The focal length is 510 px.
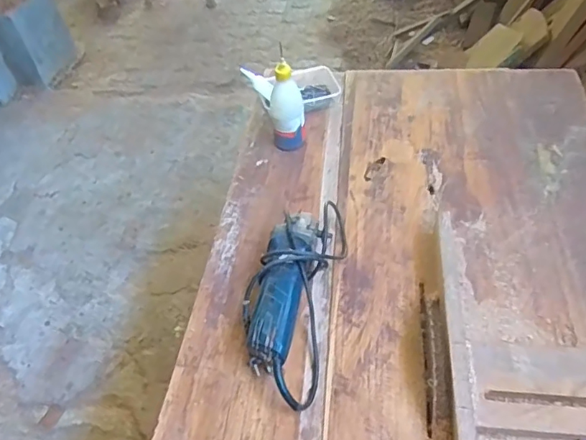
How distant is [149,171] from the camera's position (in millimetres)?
2099

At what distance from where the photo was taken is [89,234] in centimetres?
189.6

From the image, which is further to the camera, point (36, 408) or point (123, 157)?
point (123, 157)

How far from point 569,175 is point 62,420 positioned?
1.45m

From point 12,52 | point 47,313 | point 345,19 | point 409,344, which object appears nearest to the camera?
point 409,344

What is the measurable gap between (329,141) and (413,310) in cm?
41.7

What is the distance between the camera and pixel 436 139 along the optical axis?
101.1 cm

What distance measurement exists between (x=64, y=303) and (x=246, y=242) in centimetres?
109.7

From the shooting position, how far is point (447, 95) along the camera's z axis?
1.10 meters

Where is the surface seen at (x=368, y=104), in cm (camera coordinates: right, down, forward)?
(16.3, -25.0, 110.3)

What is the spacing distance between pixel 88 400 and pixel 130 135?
1183 millimetres

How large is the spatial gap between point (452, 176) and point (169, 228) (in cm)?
123.5

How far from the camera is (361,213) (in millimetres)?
901

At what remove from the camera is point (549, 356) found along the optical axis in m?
0.68

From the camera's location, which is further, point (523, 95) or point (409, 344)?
point (523, 95)

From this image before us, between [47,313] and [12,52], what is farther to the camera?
[12,52]

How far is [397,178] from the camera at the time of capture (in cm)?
95.0

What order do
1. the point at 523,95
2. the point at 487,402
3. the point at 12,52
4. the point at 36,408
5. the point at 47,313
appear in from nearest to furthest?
the point at 487,402, the point at 523,95, the point at 36,408, the point at 47,313, the point at 12,52

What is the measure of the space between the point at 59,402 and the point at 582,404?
1.38m

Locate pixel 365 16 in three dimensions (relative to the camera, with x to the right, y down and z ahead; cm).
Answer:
(39.1, -110.2, 275.0)

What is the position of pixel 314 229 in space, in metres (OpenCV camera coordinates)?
(0.034, 0.016, 0.812)

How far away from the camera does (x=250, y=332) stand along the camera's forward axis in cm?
68.7

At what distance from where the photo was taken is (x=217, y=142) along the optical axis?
2.18 meters
